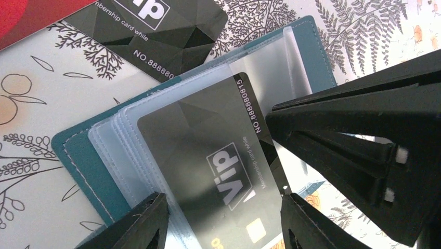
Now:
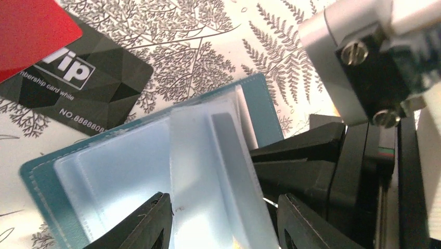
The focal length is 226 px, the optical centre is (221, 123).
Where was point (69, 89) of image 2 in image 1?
[143, 28]
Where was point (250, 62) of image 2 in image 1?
[321, 22]
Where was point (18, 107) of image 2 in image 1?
[93, 42]
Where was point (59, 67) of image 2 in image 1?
[134, 2]
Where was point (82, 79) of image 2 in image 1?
[157, 18]
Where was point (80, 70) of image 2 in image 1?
[155, 8]
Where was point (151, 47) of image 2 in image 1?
out of view
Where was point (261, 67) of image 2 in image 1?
[331, 30]
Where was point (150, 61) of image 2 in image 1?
[224, 7]
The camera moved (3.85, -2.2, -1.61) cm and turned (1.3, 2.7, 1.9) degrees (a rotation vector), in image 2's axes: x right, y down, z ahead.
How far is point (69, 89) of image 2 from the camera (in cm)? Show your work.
Match in image 1: (143, 28)
Lens distortion: small
Without the rotation = (143, 28) rotated by (-1.3, -2.7, -1.9) degrees = (129, 35)
Disparity in x = 129 - 69 = 60 px
Pixels from centre = 129 - 221 = -92 px
Depth = (focal length × move right - pixels from centre × move ahead) / disparity = (226 × 3.85 - (-92) × (-1.61)) / 60 = (870.1 - 148.12) / 60 = 721.98 / 60 = 12.0 cm
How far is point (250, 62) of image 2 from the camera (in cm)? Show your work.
Match in image 1: (321, 22)
Lens distortion: small
Without the rotation = (321, 22) rotated by (-1.3, -2.7, -1.9) degrees = (304, 27)
Disparity in x = 304 - 250 = 54 px
Pixels from centre = 304 - 221 = 83 px
Depth = (focal length × move right - pixels from centre × move ahead) / disparity = (226 × 3.85 - 83 × (-1.61)) / 54 = (870.1 - (-133.63)) / 54 = 1003.73 / 54 = 18.6 cm
